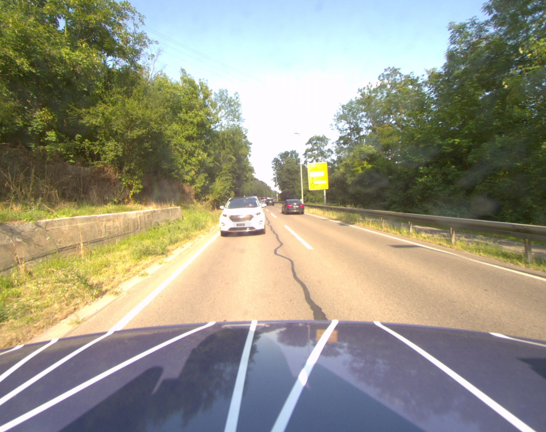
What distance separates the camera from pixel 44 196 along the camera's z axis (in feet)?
21.9

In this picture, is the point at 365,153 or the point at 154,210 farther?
the point at 365,153

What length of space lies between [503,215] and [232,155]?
89.5ft

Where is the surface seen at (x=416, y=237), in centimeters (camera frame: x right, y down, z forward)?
(522, 75, 930)

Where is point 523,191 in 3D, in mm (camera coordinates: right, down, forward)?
(8662, -898, 9028)

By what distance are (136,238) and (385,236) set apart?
9573 millimetres

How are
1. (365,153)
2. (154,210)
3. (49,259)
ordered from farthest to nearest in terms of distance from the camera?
(365,153)
(154,210)
(49,259)

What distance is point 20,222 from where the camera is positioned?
475 cm

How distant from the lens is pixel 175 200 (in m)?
16.8

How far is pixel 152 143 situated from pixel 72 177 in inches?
178

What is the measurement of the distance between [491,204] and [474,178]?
1.43 metres

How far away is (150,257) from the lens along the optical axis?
624cm

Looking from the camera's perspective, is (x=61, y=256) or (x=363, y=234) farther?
(x=363, y=234)

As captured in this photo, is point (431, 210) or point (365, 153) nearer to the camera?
point (431, 210)

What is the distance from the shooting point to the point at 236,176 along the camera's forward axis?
121ft

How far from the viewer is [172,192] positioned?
1659cm

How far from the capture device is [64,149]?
9346mm

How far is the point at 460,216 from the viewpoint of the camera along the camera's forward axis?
11.7 meters

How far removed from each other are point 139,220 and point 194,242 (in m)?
2.40

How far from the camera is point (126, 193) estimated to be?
460 inches

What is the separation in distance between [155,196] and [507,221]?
17446mm

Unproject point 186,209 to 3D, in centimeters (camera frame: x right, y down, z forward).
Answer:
(-663, -51, 1754)

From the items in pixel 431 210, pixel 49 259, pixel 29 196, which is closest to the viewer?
pixel 49 259
